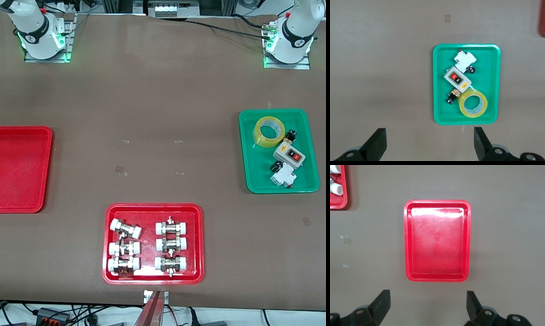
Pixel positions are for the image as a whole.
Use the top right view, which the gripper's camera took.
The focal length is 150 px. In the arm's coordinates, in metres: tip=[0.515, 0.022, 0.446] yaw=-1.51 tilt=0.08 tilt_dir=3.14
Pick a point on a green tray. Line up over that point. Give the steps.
Green tray: pixel (439, 91)
Spot straight below the gripper: (438, 71)
Error right in the picture: about 0.003 m
Error up in the picture: about -0.087 m
Picture right, in the arm's axes = (cos(yaw), sin(yaw)) = (cos(-1.51), sin(-1.51)) = (0.061, -0.998)
Picture up, in the arm's axes = (-sin(yaw), cos(yaw)) = (0.998, 0.061)
Move = error right * picture right + error up * picture up = 0.003 * (0.061, -0.998) + (-0.087) * (0.998, 0.061) = (-0.087, -0.008) m
New position = tip + move = (0.515, 0.022) + (-0.087, -0.008) = (0.428, 0.014) m
Length of the move = sqrt((-0.087)^2 + (-0.008)^2) = 0.087 m
Lined up before moving (within 0.02 m)? 0.087 >= 0.02, so no
